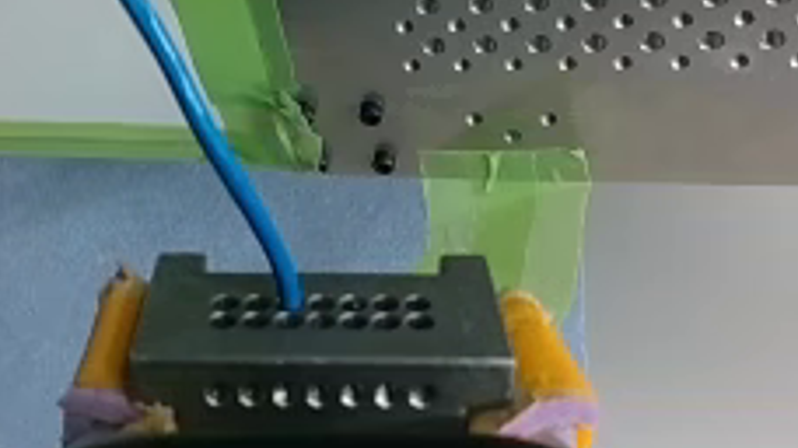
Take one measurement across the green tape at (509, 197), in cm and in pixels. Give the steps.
Actual span ≈ 6.8 cm
Edge pixels: (432, 234), (582, 234)
Apparent span = 582 - 432 = 150 px
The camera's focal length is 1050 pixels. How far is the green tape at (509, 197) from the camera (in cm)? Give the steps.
Depth = focal length × actual span / apparent span = 1050 × 6.8 / 150 = 47.6 cm
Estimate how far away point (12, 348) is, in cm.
66.3
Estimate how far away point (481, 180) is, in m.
0.46
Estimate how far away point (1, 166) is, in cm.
61.2
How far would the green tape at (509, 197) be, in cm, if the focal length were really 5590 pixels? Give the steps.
Depth = focal length × actual span / apparent span = 5590 × 6.8 / 150 = 253.4 cm
